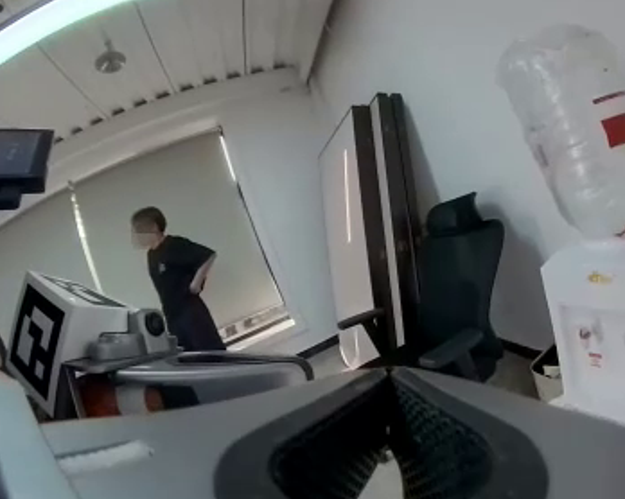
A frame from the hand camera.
The image puts the spot at (519,298) at a depth of 104 centimetres.
The spot at (329,275) has a depth from the camera of 257 centimetres.
As far as I can tell, the spot at (458,63) is 91 centimetres from the camera.
The spot at (458,63) and the spot at (537,60) sit about 75 centimetres from each other.
The actual distance between the spot at (329,275) and the spot at (510,304) is close to 168 centimetres.
The spot at (422,223) has a depth from the camera of 144 centimetres.
The spot at (343,232) is at a depth of 176 centimetres.
